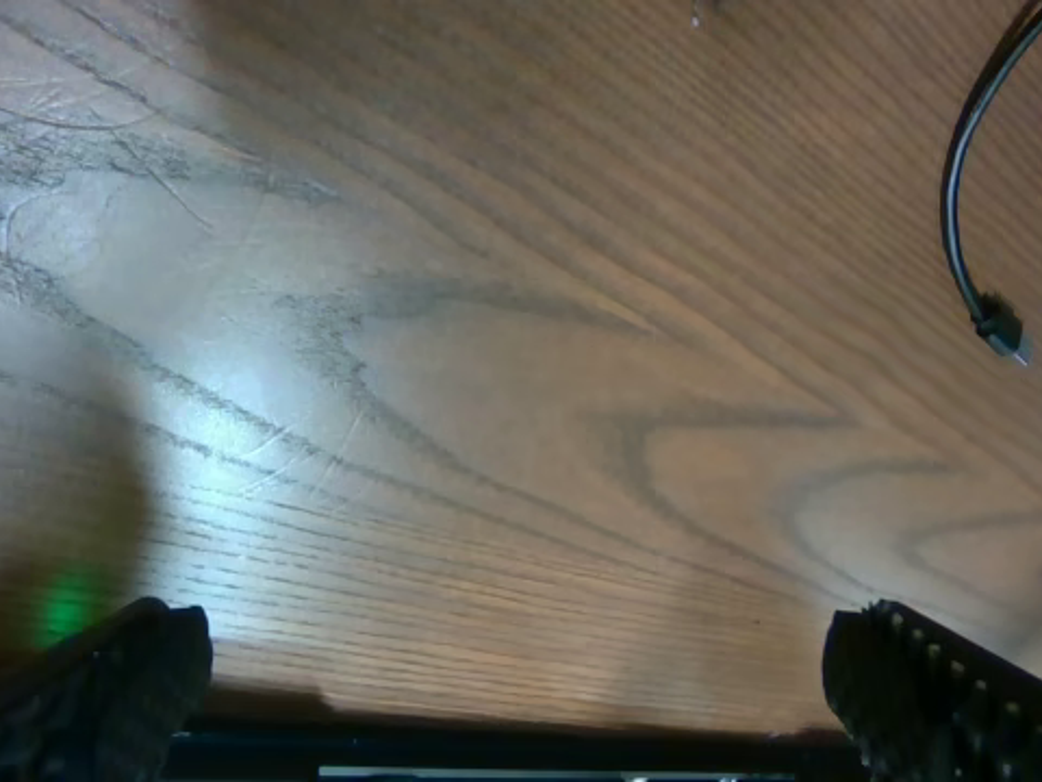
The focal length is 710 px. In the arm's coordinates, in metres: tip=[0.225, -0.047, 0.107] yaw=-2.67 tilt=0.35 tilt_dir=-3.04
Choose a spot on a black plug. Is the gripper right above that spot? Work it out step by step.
Black plug: at (997, 326)
Going straight down, the gripper lands at: (377, 286)
Gap right in the picture ≈ 0.234 m
Gap up in the picture ≈ -0.045 m
Picture right, in the arm's axes = (cos(yaw), sin(yaw)) = (cos(-2.67), sin(-2.67)) = (-0.891, -0.454)
Picture up, in the arm's axes = (-sin(yaw), cos(yaw)) = (0.454, -0.891)
Move = gap right · picture right + gap up · picture up = 0.234 · (-0.891, -0.454) + (-0.045) · (0.454, -0.891) = (-0.229, -0.066) m
Target = tip + move = (0.225, -0.047) + (-0.229, -0.066) = (-0.004, -0.113) m
Length of the move = √((-0.229)² + (-0.066)²) = 0.238 m
Lined up (within 0.02 m)? 0.238 ≥ 0.02, so no
